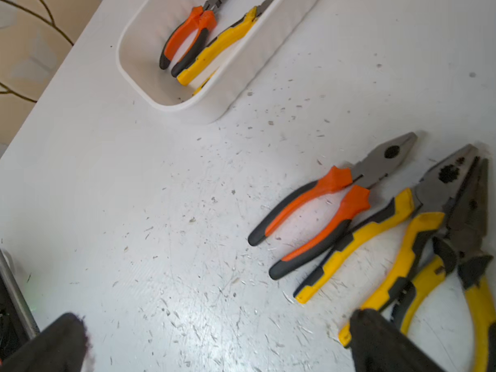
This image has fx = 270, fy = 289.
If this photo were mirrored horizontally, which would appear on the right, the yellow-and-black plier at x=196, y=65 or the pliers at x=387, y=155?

the yellow-and-black plier

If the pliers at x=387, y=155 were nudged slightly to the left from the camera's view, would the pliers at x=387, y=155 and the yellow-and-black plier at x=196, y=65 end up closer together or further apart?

closer together

